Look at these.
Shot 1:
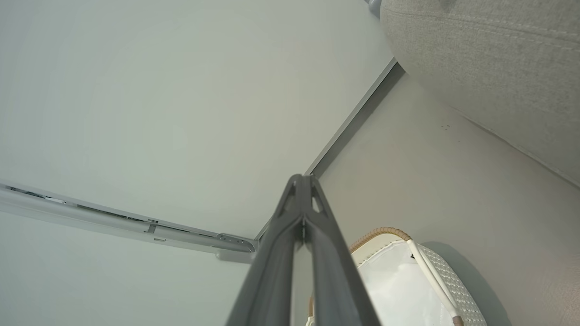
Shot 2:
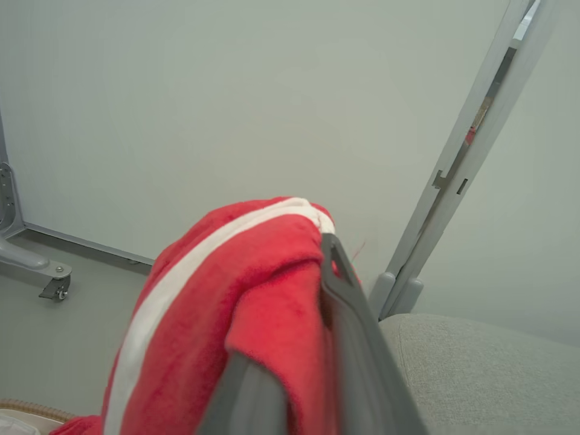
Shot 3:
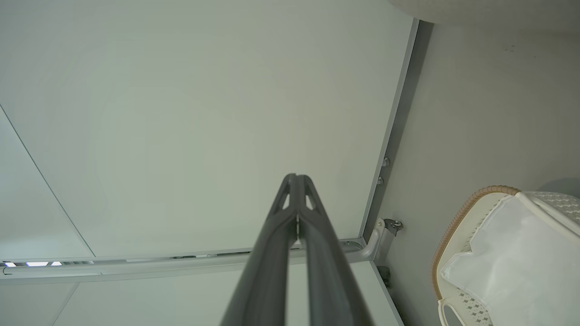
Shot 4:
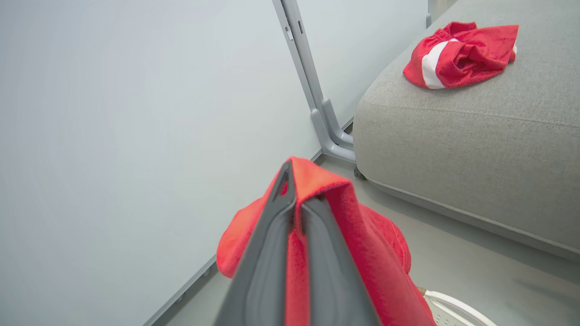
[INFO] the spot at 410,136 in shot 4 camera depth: 45.4 centimetres.
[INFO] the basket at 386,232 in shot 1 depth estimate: 41.9 centimetres.
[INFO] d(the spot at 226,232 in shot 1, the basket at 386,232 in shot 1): 82.2 centimetres.
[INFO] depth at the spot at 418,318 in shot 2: 44.4 centimetres.
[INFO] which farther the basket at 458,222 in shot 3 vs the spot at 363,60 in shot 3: The spot at 363,60 in shot 3.
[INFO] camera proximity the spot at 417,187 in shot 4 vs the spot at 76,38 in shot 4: The spot at 76,38 in shot 4.
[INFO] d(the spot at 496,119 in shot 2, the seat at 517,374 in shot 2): 45.8 centimetres.
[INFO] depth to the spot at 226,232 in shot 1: 106.8 centimetres.
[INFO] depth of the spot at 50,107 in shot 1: 63.5 centimetres.
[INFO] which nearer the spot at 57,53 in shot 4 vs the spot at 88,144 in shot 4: The spot at 57,53 in shot 4.
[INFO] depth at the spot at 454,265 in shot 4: 51.2 centimetres.
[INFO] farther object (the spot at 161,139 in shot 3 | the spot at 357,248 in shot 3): The spot at 357,248 in shot 3.
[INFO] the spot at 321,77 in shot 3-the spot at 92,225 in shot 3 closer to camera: The spot at 321,77 in shot 3.
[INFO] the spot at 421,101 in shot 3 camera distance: 73.7 centimetres.
